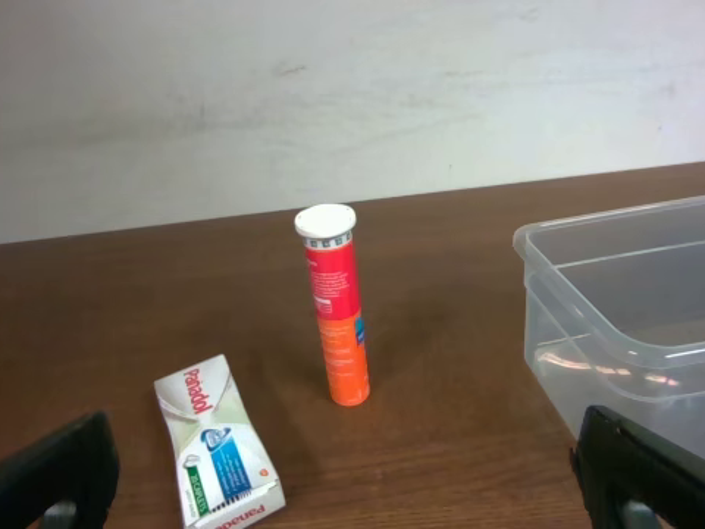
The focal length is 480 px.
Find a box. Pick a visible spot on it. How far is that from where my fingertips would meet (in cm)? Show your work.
Where the fingertips would meet: at (346, 435), depth ≈ 9.5 cm
Box: at (226, 476), depth ≈ 25.0 cm
Forward = object depth - fingertip depth = 25.0 - 9.5 = 15.5 cm
Right of the fingertips ≈ -6.4 cm
Down from the fingertips ≈ 7.7 cm
Straight-line distance = √(forward² + right² + down²) = √(15.5² + (-6.4)² + 7.7²) = 18.5 cm
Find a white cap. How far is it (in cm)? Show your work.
Pixel: (325, 221)
Edge pixels: (295, 221), (354, 221)
Span in pixels = 354 - 295 = 59 px
Real span ≈ 3.3 cm
Depth = focal length · real span / span in pixels = 480 · 3.3 / 59 = 26.8 cm
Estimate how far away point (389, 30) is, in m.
0.537
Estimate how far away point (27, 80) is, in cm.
54.9
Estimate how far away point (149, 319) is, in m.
0.446
